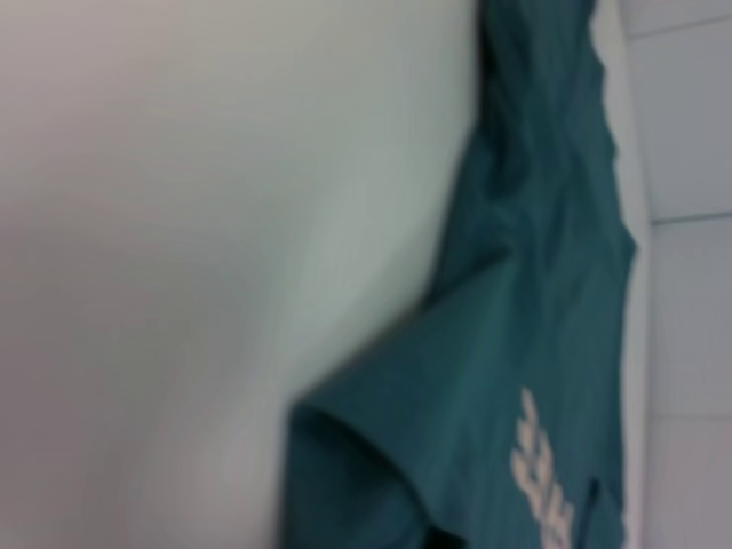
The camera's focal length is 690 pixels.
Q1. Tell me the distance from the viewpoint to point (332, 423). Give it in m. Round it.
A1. 0.19 m.

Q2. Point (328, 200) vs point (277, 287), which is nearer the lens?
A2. Point (277, 287).

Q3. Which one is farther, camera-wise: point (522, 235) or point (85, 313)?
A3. Point (522, 235).

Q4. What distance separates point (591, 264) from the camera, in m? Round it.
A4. 0.62 m.

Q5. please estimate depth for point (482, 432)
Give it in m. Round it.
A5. 0.30 m.

